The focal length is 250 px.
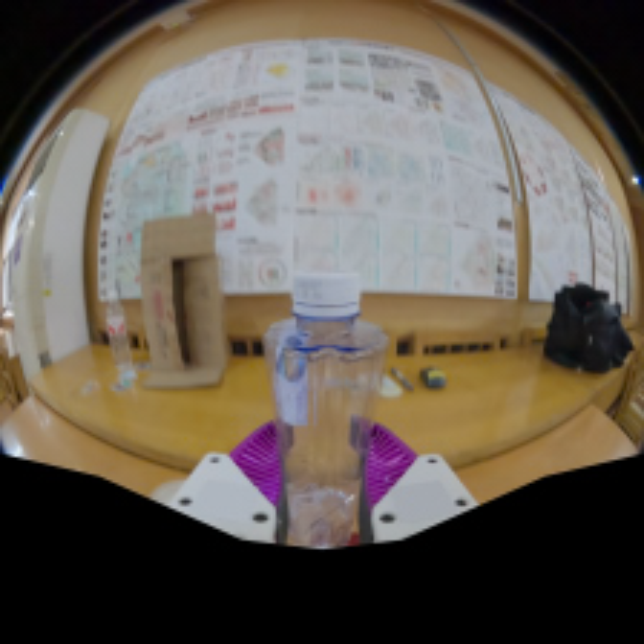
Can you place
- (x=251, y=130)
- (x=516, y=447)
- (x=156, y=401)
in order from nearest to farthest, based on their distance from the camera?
1. (x=516, y=447)
2. (x=156, y=401)
3. (x=251, y=130)

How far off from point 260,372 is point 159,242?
16.78 inches

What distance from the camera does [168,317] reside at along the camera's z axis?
541 millimetres

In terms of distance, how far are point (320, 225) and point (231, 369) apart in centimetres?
47.9

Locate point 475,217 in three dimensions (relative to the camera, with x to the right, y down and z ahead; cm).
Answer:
(52.9, -35.8, 69.2)

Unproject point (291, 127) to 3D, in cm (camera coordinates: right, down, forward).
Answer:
(-9.9, -62.3, 62.7)

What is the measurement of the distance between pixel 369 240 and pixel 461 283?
1.130 feet

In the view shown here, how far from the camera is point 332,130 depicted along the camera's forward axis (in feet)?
2.073

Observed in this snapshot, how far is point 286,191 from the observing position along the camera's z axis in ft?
2.214

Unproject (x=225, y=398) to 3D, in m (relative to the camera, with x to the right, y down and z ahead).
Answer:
(-0.206, 0.164, 0.491)

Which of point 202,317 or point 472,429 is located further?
point 202,317

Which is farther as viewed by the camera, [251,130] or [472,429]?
[251,130]

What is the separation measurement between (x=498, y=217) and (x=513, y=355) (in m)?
0.508

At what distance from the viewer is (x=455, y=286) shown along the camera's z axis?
2.438 feet

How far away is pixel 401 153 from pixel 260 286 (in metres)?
0.623

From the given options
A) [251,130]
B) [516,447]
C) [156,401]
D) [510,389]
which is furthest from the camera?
[251,130]

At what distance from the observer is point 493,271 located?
73.4cm

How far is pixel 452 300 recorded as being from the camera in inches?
30.11

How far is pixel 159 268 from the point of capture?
20.19 inches

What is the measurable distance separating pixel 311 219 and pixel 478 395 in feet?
2.123

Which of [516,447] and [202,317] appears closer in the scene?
[516,447]

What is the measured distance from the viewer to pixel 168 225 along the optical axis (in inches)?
19.74

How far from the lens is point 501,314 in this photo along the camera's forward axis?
778 mm
